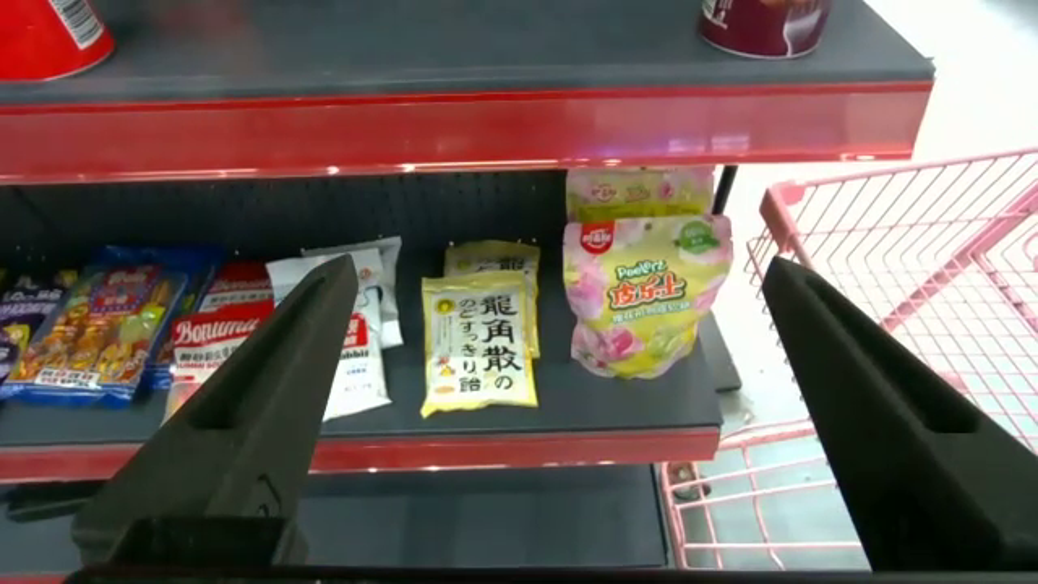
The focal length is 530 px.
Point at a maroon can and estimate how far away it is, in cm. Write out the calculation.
Location: (763, 30)
Edges: (701, 29), (821, 29)
Apparent size = 821 - 701 = 120 px
True size ≈ 7.2 cm
Distance = focal length * true size / apparent size = 530 * 7.2 / 120 = 31.8 cm
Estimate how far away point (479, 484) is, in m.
0.984
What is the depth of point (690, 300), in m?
0.624
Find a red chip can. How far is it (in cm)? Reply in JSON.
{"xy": [55, 38], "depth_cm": 28.2}
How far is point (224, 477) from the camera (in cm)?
6.8
